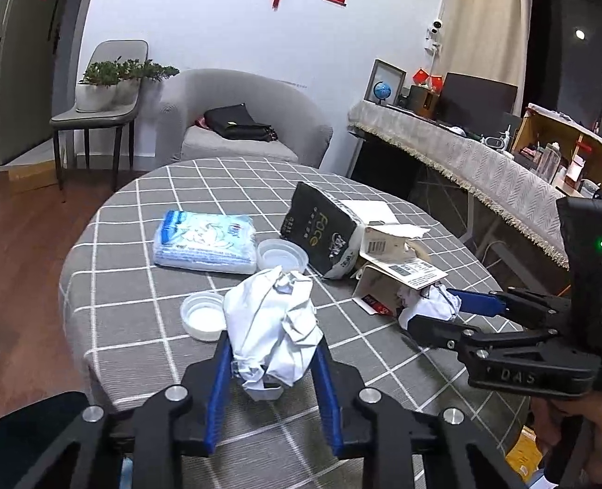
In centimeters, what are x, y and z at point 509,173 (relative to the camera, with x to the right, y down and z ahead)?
(67.9, -24.3, 72.5)

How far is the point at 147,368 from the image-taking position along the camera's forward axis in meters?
0.118

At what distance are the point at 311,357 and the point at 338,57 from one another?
5.964 ft

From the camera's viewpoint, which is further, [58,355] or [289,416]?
[58,355]

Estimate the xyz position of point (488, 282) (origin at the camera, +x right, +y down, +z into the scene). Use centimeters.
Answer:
(25.6, 4.5, 32.7)

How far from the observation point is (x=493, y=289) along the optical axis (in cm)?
31.6

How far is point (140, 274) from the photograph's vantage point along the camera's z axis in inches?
6.69

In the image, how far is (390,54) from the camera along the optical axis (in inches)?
58.81

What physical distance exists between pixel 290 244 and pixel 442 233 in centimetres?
30.1

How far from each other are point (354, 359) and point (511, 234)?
3.734 feet

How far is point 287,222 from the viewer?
0.827 feet

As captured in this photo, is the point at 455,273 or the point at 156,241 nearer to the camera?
the point at 156,241

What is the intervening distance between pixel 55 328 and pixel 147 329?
74.9cm

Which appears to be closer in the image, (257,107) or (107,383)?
(107,383)

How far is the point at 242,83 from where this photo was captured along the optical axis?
1352 millimetres

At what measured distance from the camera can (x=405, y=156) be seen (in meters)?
1.618

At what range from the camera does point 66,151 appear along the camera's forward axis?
1.278 meters

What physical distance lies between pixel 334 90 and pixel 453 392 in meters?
1.767

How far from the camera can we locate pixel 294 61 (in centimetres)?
142.4

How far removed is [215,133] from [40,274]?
947 millimetres

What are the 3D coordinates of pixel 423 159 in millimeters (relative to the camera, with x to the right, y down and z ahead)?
(534, -369, 1122)

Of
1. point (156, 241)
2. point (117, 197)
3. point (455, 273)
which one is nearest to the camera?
point (156, 241)

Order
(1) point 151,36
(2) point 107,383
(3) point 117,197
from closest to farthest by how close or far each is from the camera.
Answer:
(2) point 107,383 → (3) point 117,197 → (1) point 151,36
